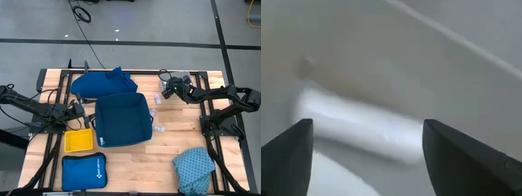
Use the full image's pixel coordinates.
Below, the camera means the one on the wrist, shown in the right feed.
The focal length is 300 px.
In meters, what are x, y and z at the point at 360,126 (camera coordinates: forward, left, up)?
(0.180, 0.019, -0.017)

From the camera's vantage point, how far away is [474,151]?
83mm

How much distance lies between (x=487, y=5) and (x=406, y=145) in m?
2.074

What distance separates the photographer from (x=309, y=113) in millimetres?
168

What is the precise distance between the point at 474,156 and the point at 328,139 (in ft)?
0.371

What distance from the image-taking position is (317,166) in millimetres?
161

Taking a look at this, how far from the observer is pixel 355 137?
17.8 centimetres

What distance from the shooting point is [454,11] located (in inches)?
72.76

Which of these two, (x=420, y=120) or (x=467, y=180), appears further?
(x=420, y=120)

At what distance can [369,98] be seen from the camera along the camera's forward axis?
19.3 centimetres

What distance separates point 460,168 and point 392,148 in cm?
10.2

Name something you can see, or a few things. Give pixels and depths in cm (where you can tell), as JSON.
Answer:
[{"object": "white roll", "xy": [357, 128], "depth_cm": 17.8}, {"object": "white bin", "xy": [328, 32]}]

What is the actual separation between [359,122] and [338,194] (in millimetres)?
43

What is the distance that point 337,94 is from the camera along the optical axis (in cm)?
18.9

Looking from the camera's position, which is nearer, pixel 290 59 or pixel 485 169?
pixel 485 169

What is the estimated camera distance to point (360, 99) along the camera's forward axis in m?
0.194

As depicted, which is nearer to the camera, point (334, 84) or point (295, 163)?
point (295, 163)

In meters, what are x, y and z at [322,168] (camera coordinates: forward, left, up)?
(0.163, 0.039, -0.039)
